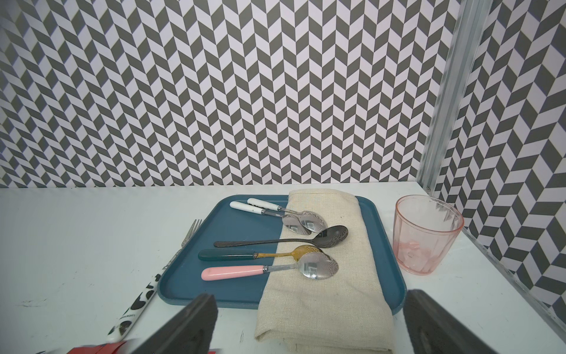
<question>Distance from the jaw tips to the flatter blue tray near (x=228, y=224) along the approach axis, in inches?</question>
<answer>9.4</answer>
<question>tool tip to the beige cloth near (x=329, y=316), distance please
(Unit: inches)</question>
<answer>5.6</answer>
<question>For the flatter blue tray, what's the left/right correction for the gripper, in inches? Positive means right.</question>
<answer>-5.0</answer>
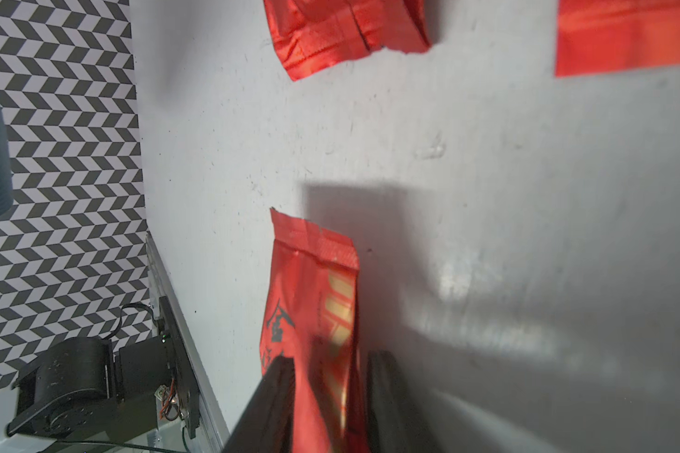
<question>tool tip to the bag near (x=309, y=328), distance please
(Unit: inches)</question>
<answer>0.5</answer>
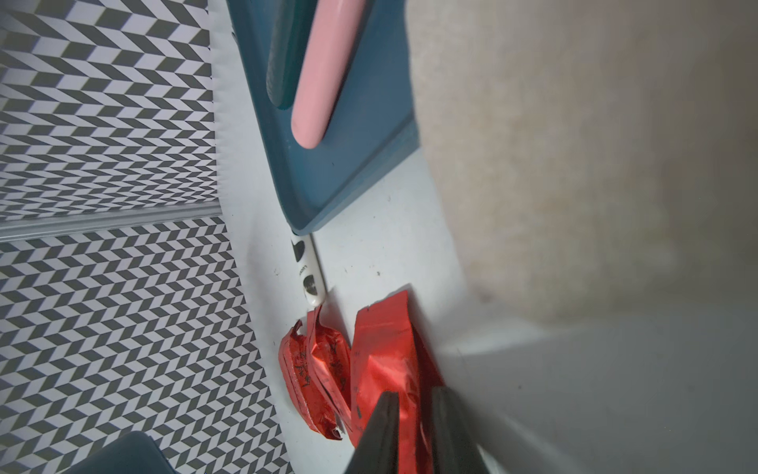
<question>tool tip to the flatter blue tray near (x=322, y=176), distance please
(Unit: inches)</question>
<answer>3.9</answer>
